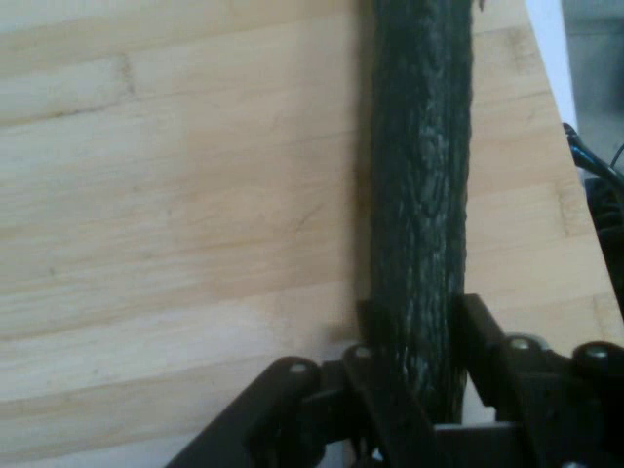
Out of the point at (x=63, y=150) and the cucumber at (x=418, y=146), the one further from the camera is the point at (x=63, y=150).
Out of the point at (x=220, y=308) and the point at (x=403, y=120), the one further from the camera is the point at (x=220, y=308).
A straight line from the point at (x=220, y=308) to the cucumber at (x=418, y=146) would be 0.105 m long.
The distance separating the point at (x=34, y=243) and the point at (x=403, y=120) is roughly 0.162 m.
